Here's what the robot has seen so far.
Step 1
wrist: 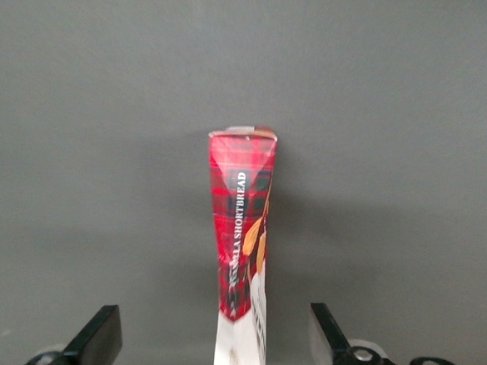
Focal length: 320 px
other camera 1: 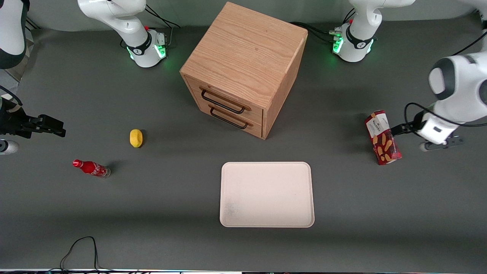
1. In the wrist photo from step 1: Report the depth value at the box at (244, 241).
Approx. 20.4 cm.
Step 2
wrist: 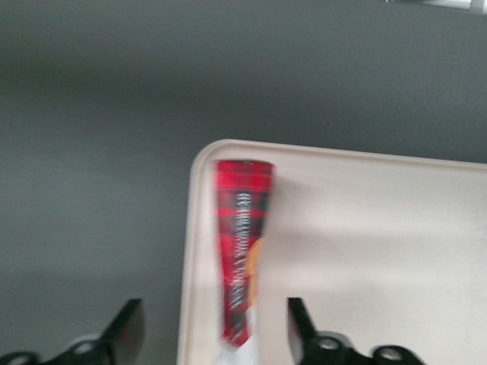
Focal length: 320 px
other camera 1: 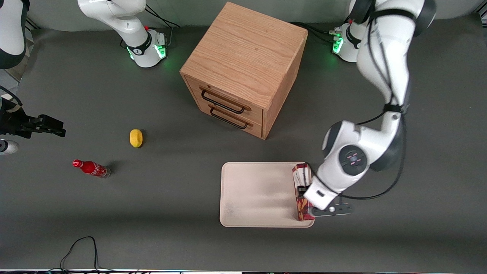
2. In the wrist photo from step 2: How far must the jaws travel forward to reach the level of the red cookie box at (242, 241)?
Approx. 4.1 cm.
